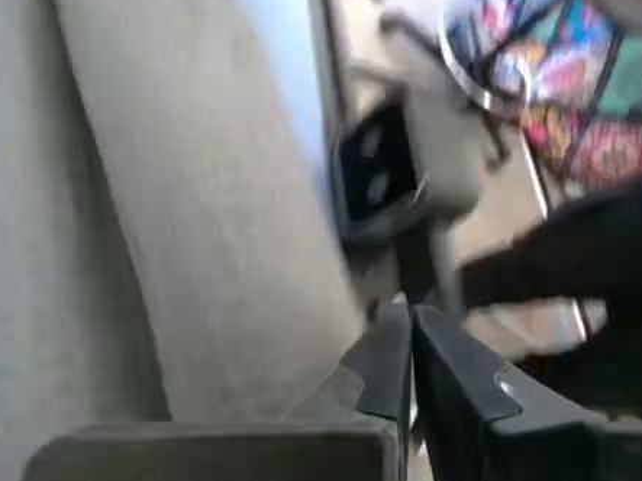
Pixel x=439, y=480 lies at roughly 3.1 inches from the camera.
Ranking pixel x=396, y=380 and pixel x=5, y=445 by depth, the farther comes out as pixel x=5, y=445.
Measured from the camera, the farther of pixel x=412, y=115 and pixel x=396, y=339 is pixel x=412, y=115.
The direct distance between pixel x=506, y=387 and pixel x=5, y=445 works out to 4.4 inches.
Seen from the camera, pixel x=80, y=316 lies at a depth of 5.0 inches.
